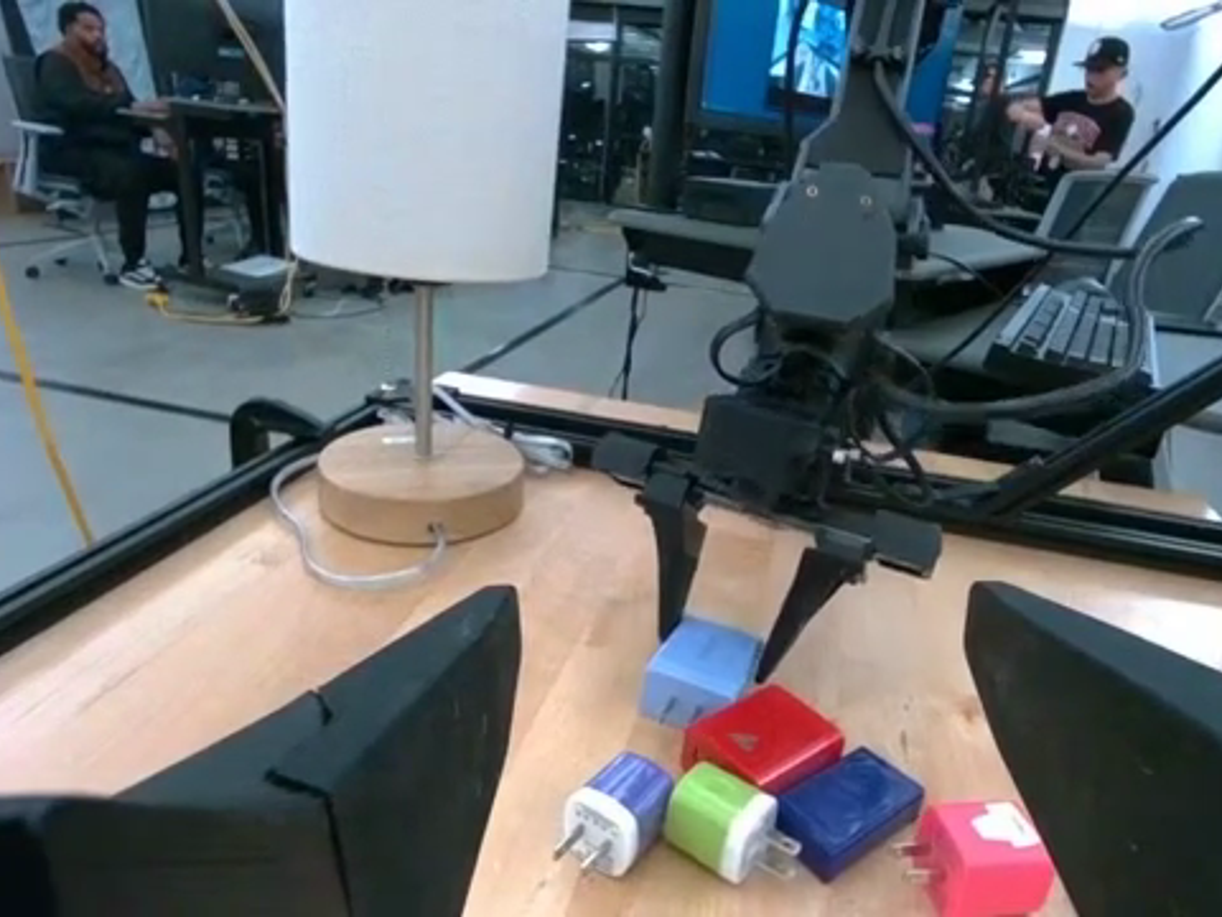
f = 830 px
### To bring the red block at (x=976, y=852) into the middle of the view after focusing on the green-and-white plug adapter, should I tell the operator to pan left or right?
right

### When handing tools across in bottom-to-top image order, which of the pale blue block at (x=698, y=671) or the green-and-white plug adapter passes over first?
the green-and-white plug adapter

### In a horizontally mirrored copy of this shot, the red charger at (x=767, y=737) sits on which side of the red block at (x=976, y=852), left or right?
right

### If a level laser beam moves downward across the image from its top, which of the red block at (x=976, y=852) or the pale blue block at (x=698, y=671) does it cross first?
the pale blue block

